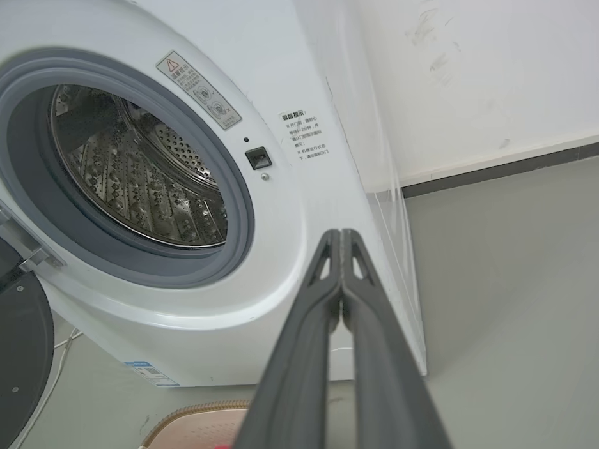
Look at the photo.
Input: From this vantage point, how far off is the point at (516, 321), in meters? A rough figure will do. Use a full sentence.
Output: The z-distance from the camera to the point at (516, 321) is 0.54 meters.
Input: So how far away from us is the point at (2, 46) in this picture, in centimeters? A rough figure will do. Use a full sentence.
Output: Measured from the camera, the point at (2, 46) is 32 centimeters away.
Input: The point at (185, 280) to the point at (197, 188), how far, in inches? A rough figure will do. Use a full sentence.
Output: From the point at (185, 280) to the point at (197, 188) it is 16 inches.
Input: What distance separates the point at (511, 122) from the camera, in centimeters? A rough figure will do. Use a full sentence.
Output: The z-distance from the camera to the point at (511, 122) is 76 centimeters.
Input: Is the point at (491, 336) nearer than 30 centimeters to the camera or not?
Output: no
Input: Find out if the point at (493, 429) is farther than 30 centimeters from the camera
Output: yes
